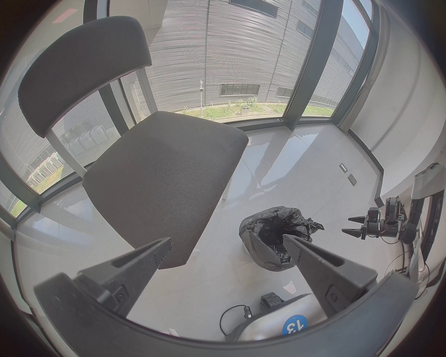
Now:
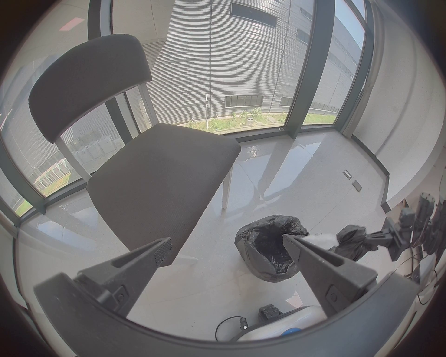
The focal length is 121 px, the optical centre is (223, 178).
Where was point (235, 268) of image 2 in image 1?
[237, 257]
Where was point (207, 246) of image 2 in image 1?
[208, 237]
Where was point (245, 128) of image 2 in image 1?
[240, 118]
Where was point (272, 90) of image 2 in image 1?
[269, 80]
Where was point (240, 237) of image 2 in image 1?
[245, 228]
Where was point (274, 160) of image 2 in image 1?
[271, 150]
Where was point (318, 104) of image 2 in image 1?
[315, 97]
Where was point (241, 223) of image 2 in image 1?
[241, 212]
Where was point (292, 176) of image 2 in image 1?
[289, 166]
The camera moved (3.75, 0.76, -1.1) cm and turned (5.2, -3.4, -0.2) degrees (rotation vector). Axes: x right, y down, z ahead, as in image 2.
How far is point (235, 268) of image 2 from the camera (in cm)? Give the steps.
Match in image 1: (237, 257)
Lens distortion: too large to triangulate
Estimated depth ≈ 49.1 cm
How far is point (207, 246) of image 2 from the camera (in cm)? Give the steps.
Match in image 1: (208, 237)
Lens distortion: too large to triangulate
Estimated depth ≈ 55.0 cm
